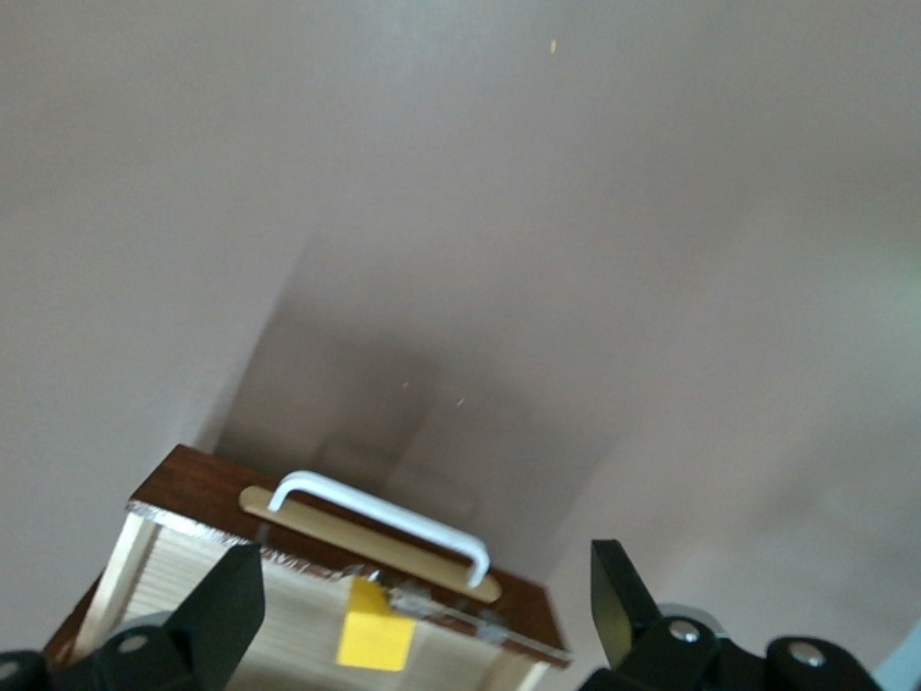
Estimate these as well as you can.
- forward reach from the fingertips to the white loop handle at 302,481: 8.4in
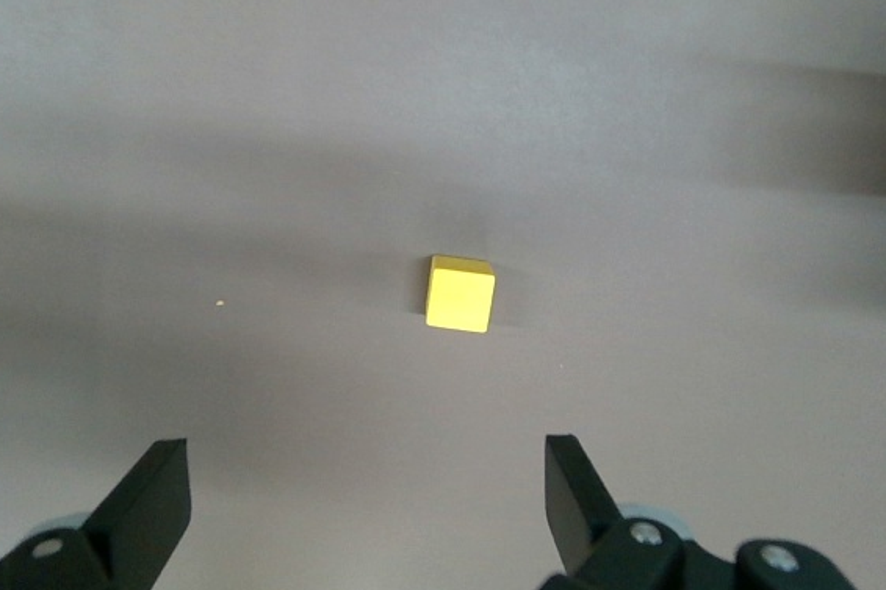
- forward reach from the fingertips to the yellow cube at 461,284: 12.8in
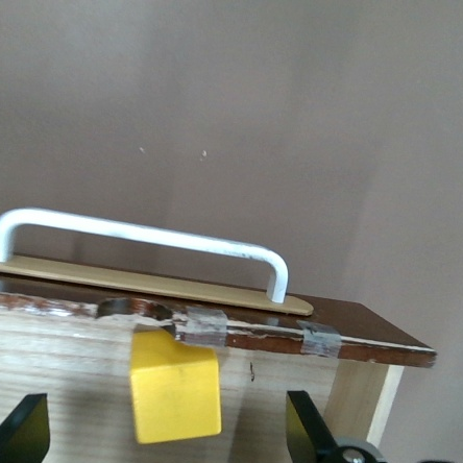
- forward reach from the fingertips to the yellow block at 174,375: 2.2in
